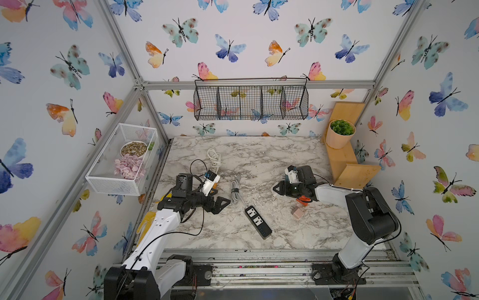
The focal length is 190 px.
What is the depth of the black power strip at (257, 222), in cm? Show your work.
True span ≈ 16.8 cm
Opposite edges: (245, 207), (269, 236)
Apparent span = √((269 - 245)² + (236 - 207)²) = 38 px
Depth = focal length × true span / apparent span = 190 × 16.8 / 38 = 84.0 cm
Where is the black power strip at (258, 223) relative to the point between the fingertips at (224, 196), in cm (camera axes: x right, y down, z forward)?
14.8, 13.5, 6.3
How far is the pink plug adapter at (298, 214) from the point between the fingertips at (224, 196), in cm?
36.9
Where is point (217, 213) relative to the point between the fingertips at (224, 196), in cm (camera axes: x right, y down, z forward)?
-1.7, 4.4, -9.3
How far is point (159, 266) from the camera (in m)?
0.590
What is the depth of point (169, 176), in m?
1.059
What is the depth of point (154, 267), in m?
0.437
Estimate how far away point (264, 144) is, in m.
1.217
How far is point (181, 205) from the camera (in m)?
0.581
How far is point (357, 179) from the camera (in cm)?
89.6
